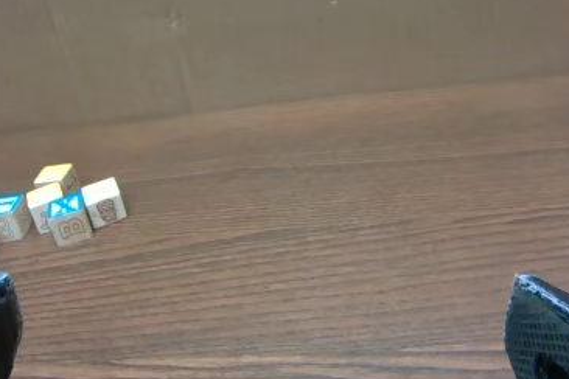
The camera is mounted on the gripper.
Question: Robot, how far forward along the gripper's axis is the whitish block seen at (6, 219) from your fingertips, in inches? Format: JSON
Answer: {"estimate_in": 11.4}

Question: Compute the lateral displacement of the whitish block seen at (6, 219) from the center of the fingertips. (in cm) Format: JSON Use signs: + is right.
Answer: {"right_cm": -22.4}

